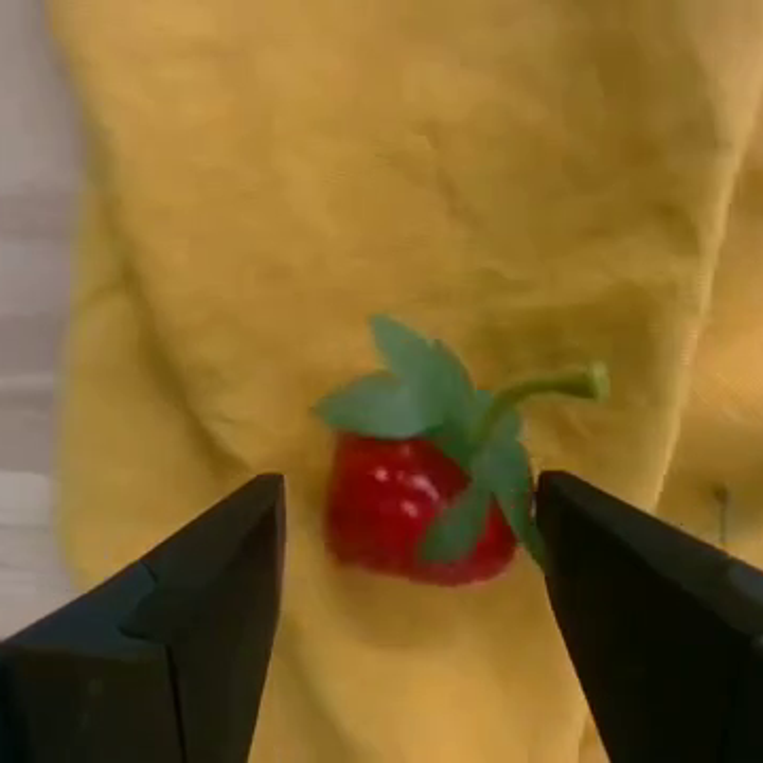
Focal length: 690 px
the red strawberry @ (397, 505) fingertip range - 0.3in
